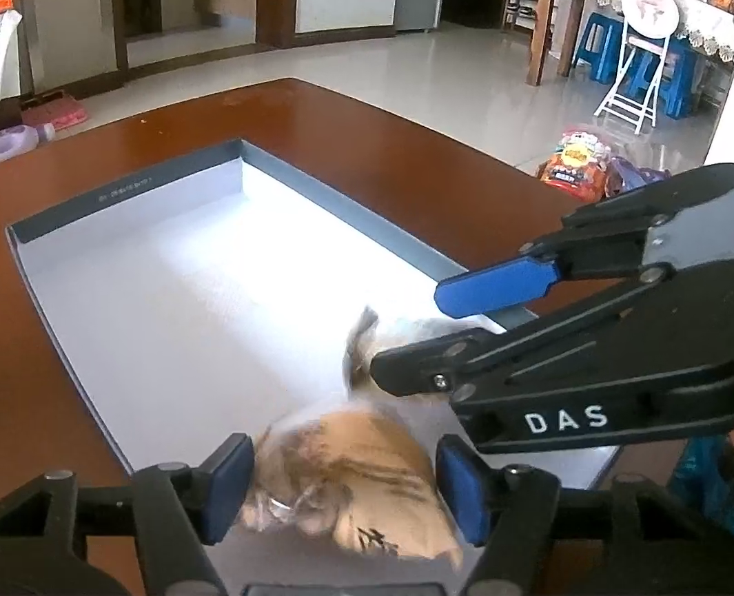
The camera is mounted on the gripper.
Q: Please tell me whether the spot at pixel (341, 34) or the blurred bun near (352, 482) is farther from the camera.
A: spot at pixel (341, 34)
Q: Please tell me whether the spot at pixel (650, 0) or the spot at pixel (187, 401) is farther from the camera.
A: spot at pixel (650, 0)
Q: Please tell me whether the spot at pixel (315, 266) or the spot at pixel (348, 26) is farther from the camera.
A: spot at pixel (348, 26)
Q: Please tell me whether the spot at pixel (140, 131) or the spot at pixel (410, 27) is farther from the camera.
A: spot at pixel (410, 27)
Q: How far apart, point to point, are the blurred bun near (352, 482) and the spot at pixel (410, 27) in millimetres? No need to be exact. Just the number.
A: 3805
